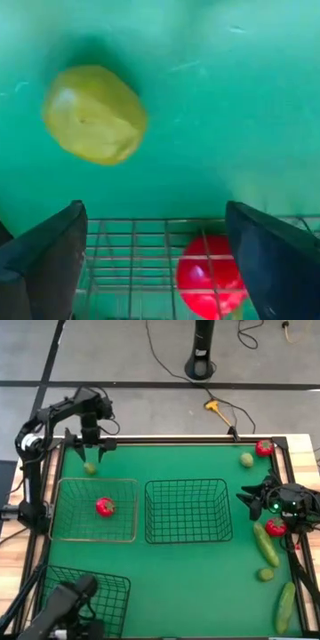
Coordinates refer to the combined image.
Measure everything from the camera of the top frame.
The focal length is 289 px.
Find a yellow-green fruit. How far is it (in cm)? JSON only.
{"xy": [94, 114], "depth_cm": 12.8}
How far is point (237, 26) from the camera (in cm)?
13.4
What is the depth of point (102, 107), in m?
0.127
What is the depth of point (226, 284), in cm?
22.6
